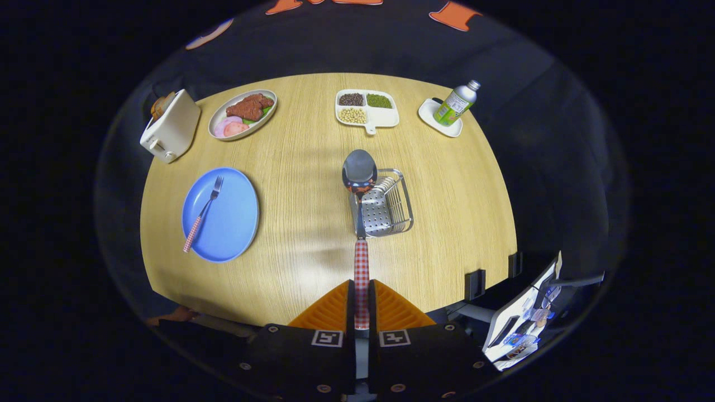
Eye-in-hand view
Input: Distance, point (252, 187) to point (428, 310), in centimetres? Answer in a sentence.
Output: The distance from point (252, 187) to point (428, 310) is 43 centimetres.
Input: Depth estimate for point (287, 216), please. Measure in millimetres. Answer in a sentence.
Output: Point (287, 216) is at a depth of 311 millimetres.
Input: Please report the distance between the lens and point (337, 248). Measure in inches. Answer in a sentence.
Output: Point (337, 248) sits 12 inches from the camera.
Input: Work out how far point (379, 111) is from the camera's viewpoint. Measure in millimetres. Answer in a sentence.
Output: From where the picture was taken, point (379, 111) is about 382 millimetres away.
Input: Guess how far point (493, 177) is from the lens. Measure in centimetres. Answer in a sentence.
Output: The distance from the camera to point (493, 177) is 40 centimetres.
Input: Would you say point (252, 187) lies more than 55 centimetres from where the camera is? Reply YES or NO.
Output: NO
